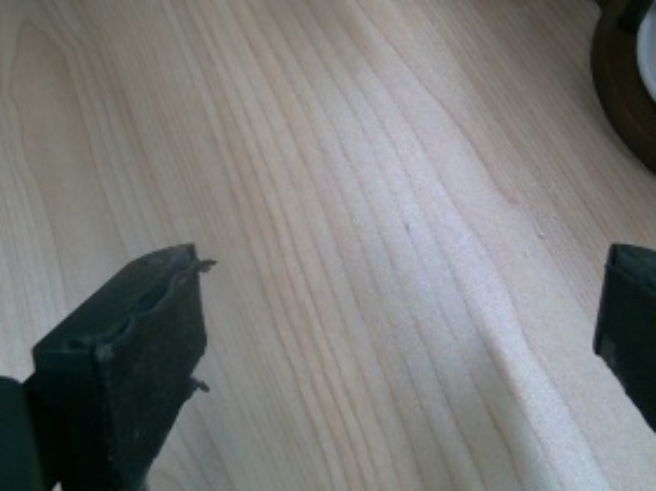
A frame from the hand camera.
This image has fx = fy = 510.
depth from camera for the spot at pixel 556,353 14.2 centimetres.
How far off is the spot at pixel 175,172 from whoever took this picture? 17.5 centimetres.
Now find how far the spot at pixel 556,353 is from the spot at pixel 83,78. 18.7 centimetres.
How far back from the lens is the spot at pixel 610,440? 13.3 centimetres.
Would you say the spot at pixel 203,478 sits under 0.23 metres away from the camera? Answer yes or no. Yes.
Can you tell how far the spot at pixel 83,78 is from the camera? 19.2 centimetres.
